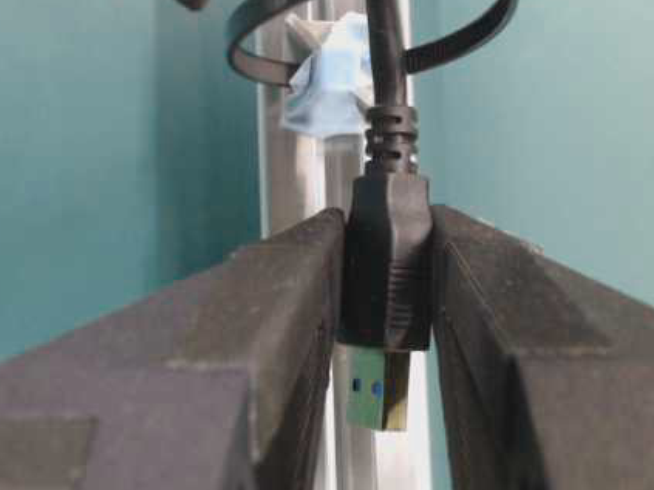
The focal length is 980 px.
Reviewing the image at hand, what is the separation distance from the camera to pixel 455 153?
215 millimetres

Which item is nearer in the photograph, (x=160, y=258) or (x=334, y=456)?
(x=334, y=456)

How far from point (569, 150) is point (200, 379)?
0.512 feet

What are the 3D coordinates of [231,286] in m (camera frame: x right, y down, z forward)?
(-0.010, 0.004, 0.105)

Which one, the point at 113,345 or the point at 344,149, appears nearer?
the point at 113,345

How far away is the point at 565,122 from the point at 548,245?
28 mm

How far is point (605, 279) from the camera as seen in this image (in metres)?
0.21

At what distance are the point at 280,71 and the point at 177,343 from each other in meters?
0.10

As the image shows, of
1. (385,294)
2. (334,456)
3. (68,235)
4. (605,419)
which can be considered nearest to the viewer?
(605,419)

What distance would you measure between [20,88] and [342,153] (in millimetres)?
74

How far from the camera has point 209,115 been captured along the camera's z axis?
0.21m

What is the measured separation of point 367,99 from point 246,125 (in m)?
0.04

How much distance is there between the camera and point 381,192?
0.15 metres

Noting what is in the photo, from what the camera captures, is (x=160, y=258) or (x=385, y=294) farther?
(x=160, y=258)

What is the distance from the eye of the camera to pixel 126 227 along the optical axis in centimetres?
20.9

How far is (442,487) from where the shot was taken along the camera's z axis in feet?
0.69

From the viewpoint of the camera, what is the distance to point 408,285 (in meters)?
0.15

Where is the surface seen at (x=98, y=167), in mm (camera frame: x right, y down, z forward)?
(-49, -16, 210)

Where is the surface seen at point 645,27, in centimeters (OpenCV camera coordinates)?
(7.2, -5.0, 22.0)

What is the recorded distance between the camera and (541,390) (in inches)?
2.97

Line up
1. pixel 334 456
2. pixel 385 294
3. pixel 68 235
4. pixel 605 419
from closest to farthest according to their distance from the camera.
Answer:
1. pixel 605 419
2. pixel 385 294
3. pixel 334 456
4. pixel 68 235

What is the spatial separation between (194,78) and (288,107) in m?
0.04

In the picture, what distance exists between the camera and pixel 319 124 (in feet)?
0.59
